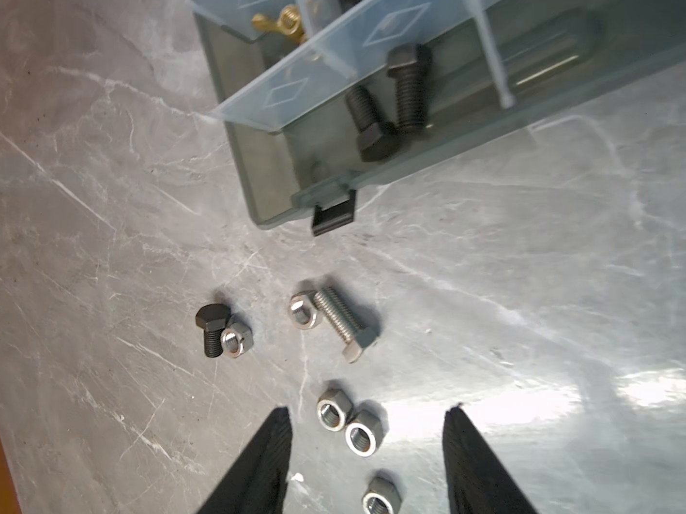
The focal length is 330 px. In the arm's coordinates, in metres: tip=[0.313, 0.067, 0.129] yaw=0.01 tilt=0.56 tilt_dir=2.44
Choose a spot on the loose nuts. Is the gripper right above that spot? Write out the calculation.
Loose nuts: pixel (363, 432)
Where the gripper would land: (452, 309)
Gap right in the picture ≈ -0.059 m
Gap up in the picture ≈ -0.091 m
Picture right, in the arm's axes = (cos(yaw), sin(yaw)) = (cos(0.01), sin(0.01)) = (1.000, 0.010)
Picture up, in the arm's axes = (-sin(yaw), cos(yaw)) = (-0.010, 1.000)
Move = gap right * picture right + gap up * picture up = -0.059 * (1.000, 0.010) + (-0.091) * (-0.010, 1.000) = (-0.058, -0.092) m
Target = tip + move = (0.313, 0.067) + (-0.058, -0.092) = (0.255, -0.025) m
Length of the move = sqrt((-0.058)^2 + (-0.092)^2) = 0.109 m
Lined up (within 0.02 m)? 0.109 >= 0.02, so no
